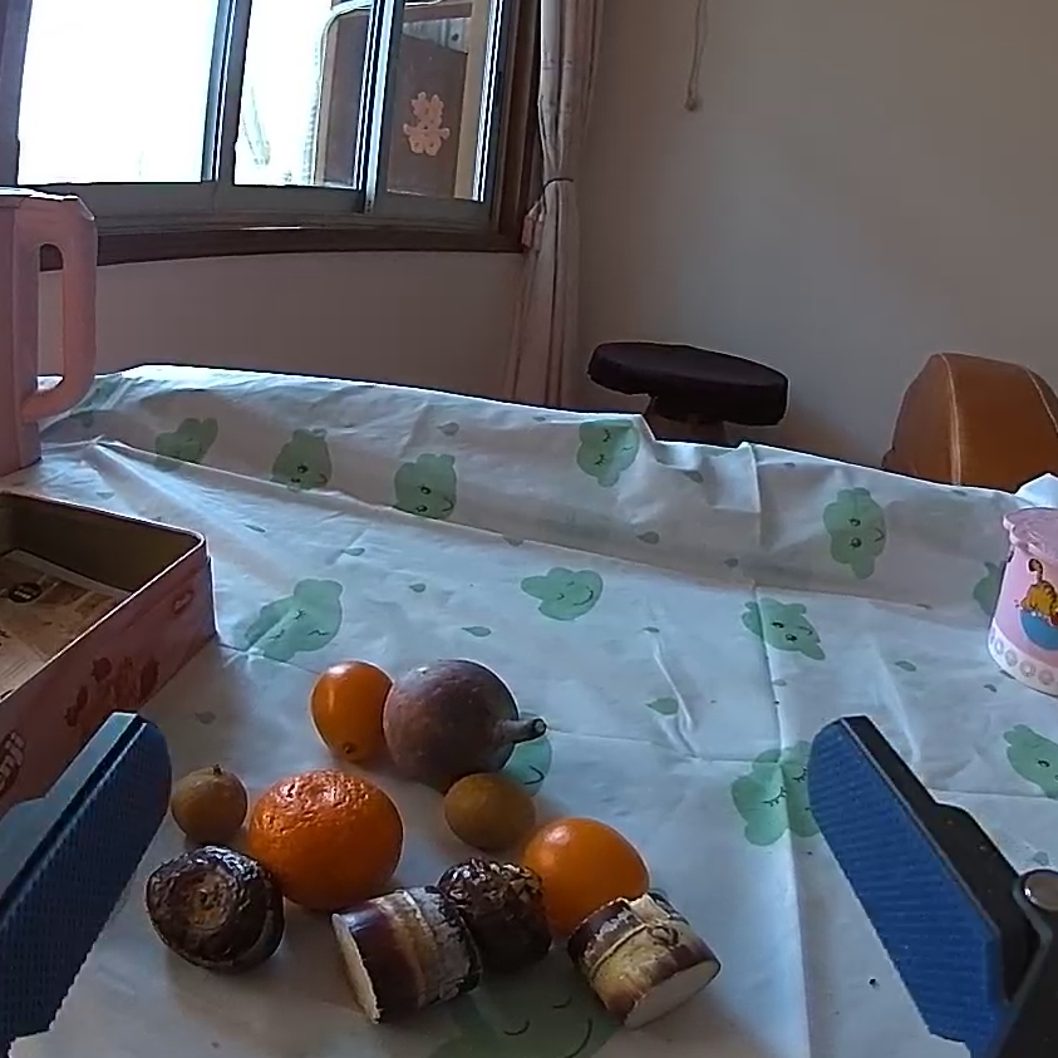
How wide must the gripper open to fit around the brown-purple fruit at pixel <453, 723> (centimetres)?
4.8 centimetres
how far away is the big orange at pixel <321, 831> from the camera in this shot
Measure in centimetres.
20.1 centimetres
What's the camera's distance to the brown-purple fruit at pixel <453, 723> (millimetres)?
250 millimetres
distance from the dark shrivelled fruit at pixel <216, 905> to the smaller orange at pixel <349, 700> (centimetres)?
10.3 centimetres
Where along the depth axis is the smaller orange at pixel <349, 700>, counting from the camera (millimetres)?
274 millimetres
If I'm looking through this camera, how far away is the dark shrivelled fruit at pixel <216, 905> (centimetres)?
18.0 centimetres
